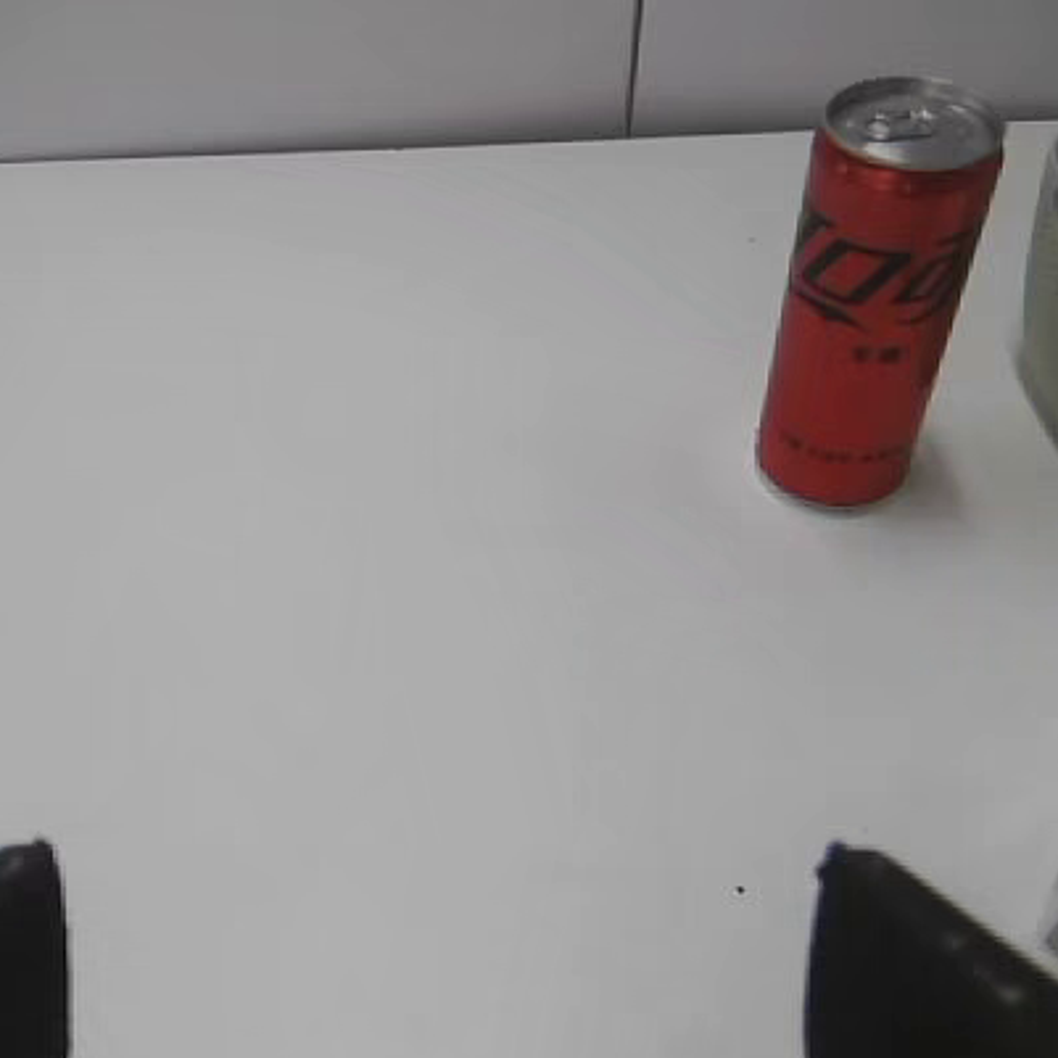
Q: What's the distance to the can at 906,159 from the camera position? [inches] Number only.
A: 16.0
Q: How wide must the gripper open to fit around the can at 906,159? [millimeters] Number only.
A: 56
